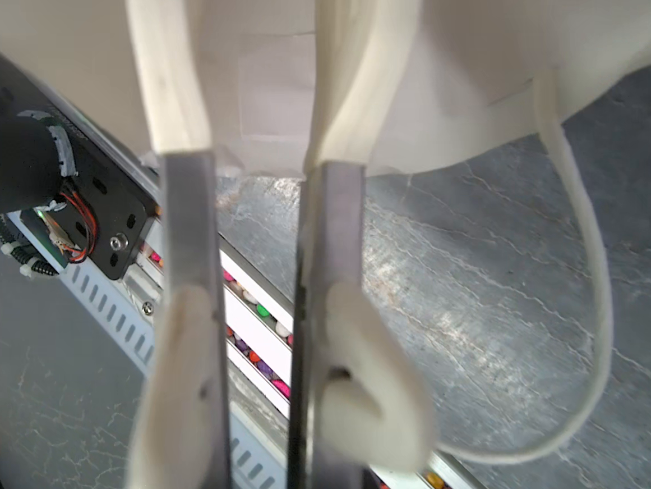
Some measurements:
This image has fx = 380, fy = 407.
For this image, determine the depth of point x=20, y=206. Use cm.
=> Estimated at 21.1 cm.
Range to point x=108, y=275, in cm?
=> 26.2 cm from the camera.
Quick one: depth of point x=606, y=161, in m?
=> 0.172 m, roughly.
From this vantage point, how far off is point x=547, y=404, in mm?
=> It's 205 mm away.
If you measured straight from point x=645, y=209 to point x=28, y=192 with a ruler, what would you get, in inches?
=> Roughly 12.5 in.
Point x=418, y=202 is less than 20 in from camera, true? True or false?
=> True
